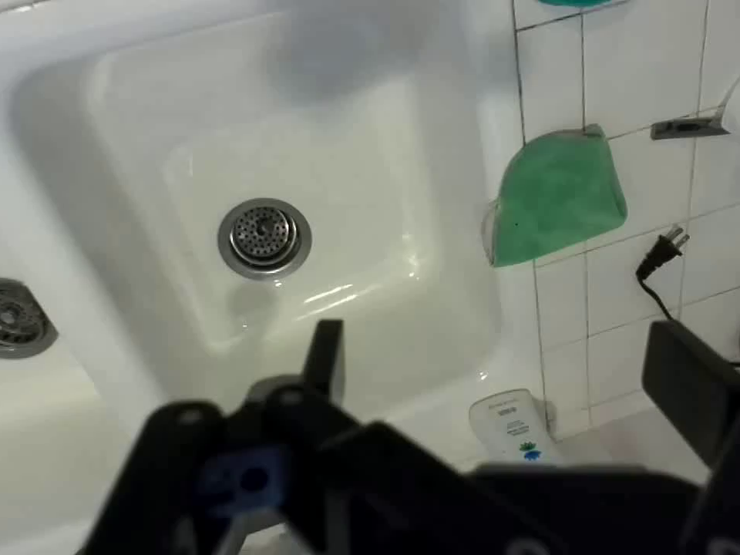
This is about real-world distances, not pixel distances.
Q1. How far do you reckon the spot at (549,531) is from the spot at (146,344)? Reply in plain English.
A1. distance from the spot at (549,531) to the spot at (146,344) is roughly 22.1 in

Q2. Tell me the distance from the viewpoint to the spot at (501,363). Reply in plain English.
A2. The range from the camera to the spot at (501,363) is 24.1 in.

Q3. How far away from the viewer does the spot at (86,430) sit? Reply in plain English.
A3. The distance between the lens and the spot at (86,430) is 27.3 in.

